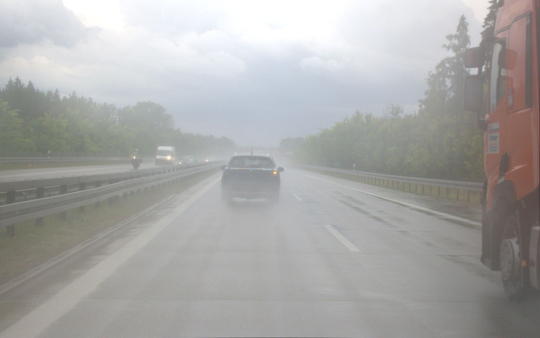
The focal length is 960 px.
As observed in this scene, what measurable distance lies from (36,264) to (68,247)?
2.30 metres

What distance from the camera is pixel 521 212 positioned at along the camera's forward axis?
10013 millimetres

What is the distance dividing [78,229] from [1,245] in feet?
15.3

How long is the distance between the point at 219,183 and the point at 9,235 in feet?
40.5

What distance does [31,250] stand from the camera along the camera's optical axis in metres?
14.2

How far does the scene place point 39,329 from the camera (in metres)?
8.39

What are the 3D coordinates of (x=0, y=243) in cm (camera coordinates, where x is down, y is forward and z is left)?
(111, 1393, 386)

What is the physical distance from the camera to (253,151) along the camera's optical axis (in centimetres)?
2682

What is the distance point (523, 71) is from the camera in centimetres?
977

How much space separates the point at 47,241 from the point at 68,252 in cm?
137

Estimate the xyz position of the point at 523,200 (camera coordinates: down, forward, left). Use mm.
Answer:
(348, 9676, -2561)

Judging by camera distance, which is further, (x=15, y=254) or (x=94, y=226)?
(x=94, y=226)

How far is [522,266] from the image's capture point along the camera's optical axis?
32.1 feet

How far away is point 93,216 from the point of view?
20.0m

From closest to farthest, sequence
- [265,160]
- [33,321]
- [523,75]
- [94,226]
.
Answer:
1. [33,321]
2. [523,75]
3. [94,226]
4. [265,160]

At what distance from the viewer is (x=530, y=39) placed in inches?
371

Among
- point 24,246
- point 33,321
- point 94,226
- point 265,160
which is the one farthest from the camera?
point 265,160

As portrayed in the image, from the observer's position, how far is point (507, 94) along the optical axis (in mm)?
9701

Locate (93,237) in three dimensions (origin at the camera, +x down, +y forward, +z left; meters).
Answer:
(1.28, 17.26, 3.13)

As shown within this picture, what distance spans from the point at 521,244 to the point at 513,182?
123 centimetres

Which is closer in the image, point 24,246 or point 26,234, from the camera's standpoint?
point 24,246

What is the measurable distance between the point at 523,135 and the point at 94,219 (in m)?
12.0

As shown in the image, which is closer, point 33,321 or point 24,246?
point 33,321
